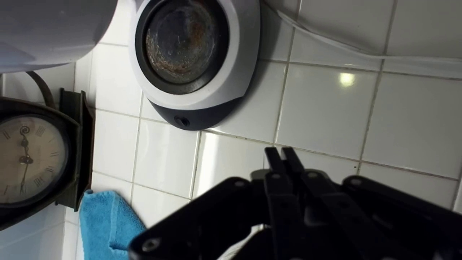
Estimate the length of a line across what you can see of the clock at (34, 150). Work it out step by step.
True span: about 13.0 cm
Edge pixels: (34, 114), (34, 202)
Span in the image = 202 - 114 = 88 px
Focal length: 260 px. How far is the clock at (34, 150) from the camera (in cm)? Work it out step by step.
Depth = focal length * true span / span in the image = 260 * 13.0 / 88 = 38.4 cm
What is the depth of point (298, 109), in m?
0.355
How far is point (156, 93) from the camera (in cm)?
36.3
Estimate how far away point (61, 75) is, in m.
0.455
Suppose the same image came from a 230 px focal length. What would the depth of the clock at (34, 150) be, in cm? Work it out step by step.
Depth = focal length * true span / span in the image = 230 * 13.0 / 88 = 34.0 cm
